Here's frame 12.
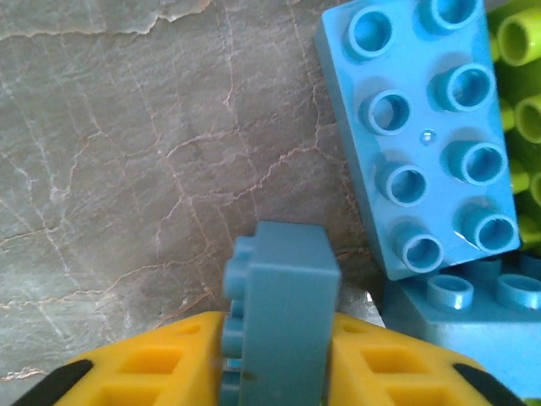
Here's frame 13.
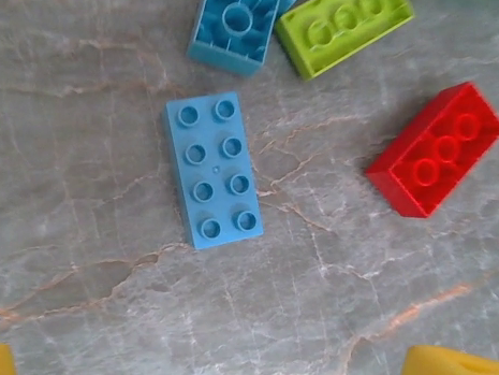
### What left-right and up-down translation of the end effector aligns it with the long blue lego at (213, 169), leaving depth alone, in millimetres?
right 2, up 9

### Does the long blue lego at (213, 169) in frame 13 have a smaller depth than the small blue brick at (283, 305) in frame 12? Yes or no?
No.

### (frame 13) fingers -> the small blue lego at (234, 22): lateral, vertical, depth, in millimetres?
right 11, up 65, forward 131

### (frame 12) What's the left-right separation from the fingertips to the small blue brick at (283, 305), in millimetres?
right 3

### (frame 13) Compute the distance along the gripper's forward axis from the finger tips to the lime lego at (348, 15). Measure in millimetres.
156

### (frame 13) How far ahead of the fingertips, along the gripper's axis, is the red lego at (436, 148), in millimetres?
125

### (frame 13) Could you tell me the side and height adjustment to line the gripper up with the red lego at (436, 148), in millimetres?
right 109, up 11

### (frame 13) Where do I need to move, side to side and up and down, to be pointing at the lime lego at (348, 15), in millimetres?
right 67, up 68

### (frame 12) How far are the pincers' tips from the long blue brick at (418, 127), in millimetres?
64

